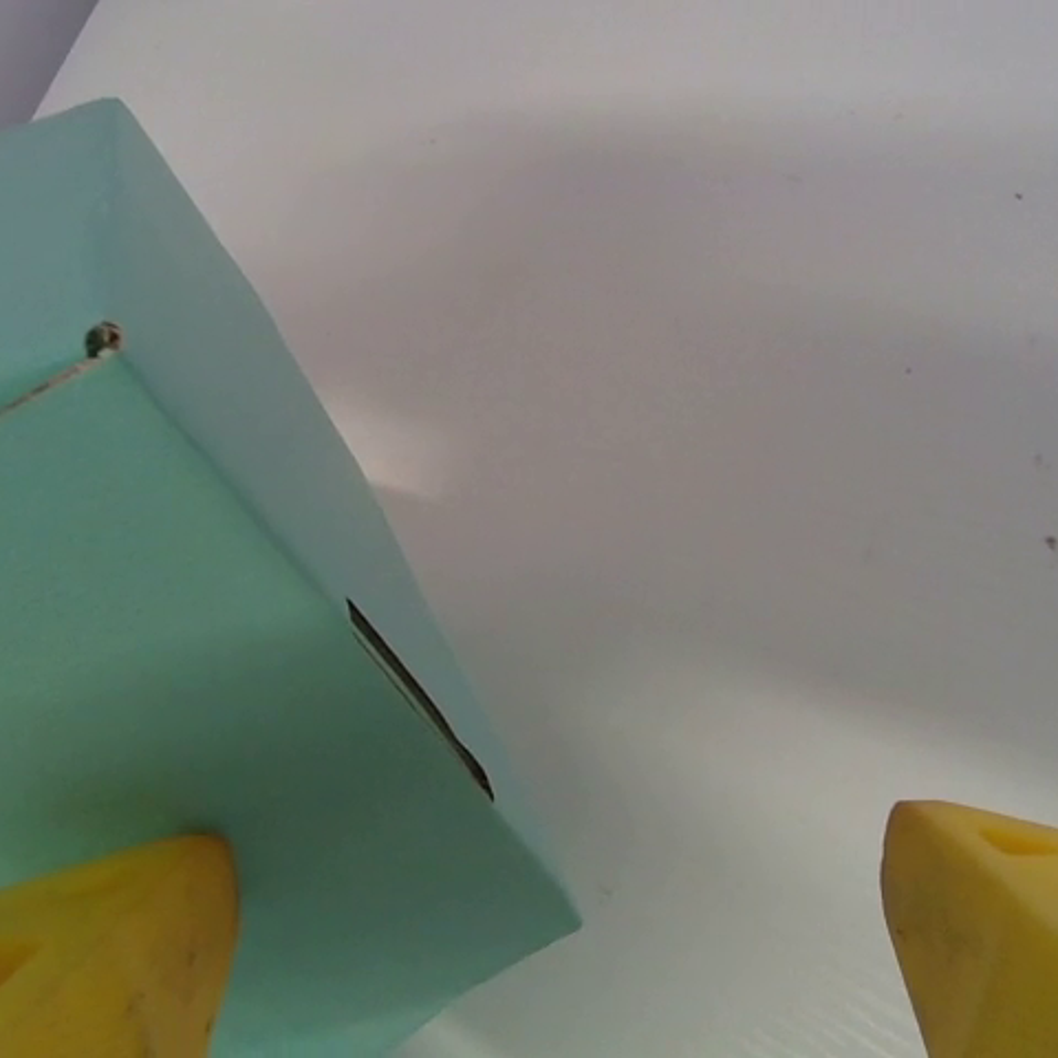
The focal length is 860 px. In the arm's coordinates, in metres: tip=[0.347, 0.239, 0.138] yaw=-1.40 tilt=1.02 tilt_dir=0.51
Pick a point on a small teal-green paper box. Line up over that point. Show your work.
Small teal-green paper box: pixel (124, 616)
Going straight down, the gripper lands at: (801, 911)
Error right in the image ≈ -0.019 m
Error up in the image ≈ 0.017 m
Image right, in the arm's axes = (cos(yaw), sin(yaw)) = (cos(-1.40), sin(-1.40)) = (0.170, -0.985)
Image up, in the arm's axes = (-sin(yaw), cos(yaw)) = (0.985, 0.170)
Move = error right × image right + error up × image up = -0.019 × (0.170, -0.985) + 0.017 × (0.985, 0.170) = (0.014, 0.022) m
Target = tip + move = (0.347, 0.239) + (0.014, 0.022) = (0.361, 0.261) m
Distance to move = √(0.014² + 0.022²) = 0.026 m
Lined up to begin with (within 0.02 m)? 0.026 ≥ 0.02, so no
